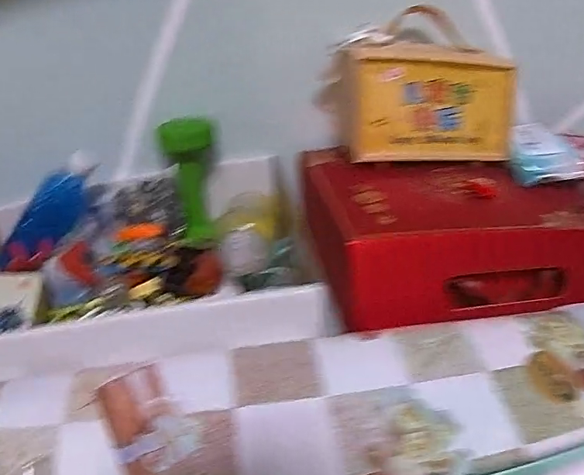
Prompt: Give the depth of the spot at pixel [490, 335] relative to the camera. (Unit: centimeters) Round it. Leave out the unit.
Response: 35

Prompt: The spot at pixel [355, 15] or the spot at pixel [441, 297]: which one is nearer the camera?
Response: spot at pixel [441, 297]

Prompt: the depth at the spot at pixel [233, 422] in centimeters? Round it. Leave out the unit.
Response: 29

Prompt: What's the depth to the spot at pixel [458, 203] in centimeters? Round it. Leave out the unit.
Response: 48

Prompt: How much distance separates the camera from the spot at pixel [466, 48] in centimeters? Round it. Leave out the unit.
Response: 55

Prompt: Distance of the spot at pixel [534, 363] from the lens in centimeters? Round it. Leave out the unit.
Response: 33

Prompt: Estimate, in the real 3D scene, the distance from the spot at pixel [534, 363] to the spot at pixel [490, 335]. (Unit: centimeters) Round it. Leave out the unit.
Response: 4

